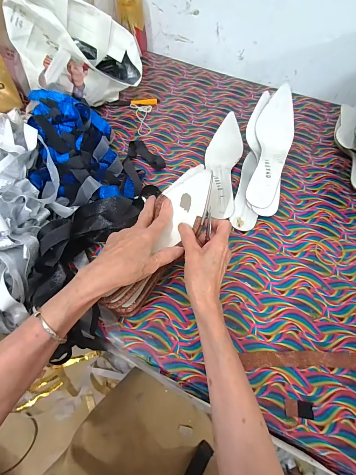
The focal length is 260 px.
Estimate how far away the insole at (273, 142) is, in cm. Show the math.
Edge pixels: (284, 84), (265, 216)
Actual size: about 26.2 cm
Size in pixels = sqrt((284 - 265)^2 + (216 - 84)^2) = 133 px
Depth = focal length * actual size / size in pixels = 260 * 26.2 / 133 = 51.2 cm
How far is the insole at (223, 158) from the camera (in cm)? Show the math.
Edge pixels: (231, 111), (214, 218)
Actual size: about 22.9 cm
Size in pixels = sqrt((231 - 214)^2 + (218 - 111)^2) = 108 px
Depth = focal length * actual size / size in pixels = 260 * 22.9 / 108 = 55.1 cm
